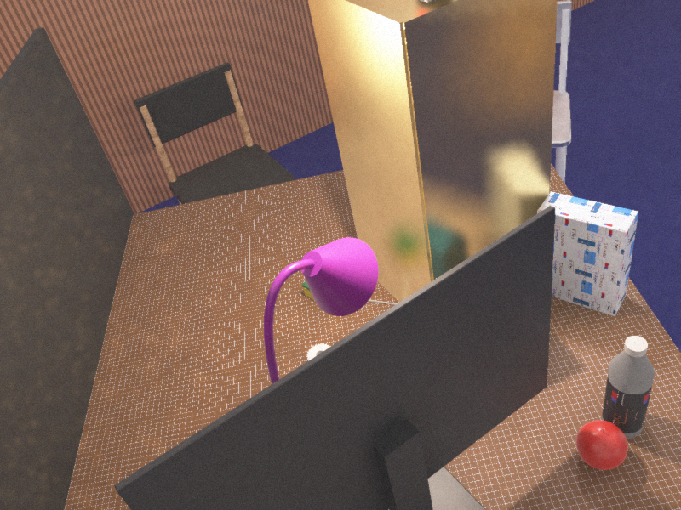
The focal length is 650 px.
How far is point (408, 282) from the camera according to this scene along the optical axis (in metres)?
1.265

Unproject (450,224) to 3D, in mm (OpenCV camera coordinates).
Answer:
(190, -52, 1112)

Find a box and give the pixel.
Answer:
(591, 252)

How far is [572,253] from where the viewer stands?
1.194 metres

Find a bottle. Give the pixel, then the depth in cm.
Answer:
(629, 388), 95.7 cm

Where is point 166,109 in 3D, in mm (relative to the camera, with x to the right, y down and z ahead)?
(-711, -596, 2636)

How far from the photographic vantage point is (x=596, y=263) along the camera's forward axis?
117.5 cm

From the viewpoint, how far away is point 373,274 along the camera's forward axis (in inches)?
39.67

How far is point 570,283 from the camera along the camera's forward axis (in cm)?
124.3

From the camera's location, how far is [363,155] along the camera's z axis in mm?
1165

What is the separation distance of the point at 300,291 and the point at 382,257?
22.5 centimetres

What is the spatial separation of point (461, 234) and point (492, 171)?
0.400ft

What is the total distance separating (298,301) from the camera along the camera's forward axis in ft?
4.649

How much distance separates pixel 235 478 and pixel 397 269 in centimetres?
67.5

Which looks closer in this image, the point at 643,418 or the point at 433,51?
the point at 433,51

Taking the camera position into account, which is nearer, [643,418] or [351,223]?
[643,418]

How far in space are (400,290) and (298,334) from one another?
23.1 centimetres

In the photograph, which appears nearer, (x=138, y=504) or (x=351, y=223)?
(x=138, y=504)

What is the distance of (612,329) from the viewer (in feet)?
3.964
